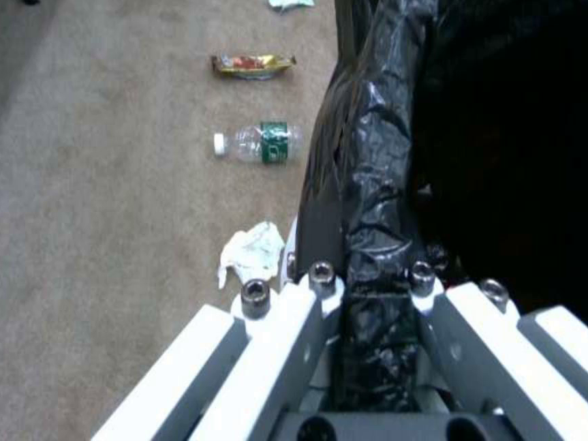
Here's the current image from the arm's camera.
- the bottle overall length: 173 mm
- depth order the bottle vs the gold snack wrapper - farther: The gold snack wrapper
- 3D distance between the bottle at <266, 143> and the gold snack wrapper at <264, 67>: 214 mm
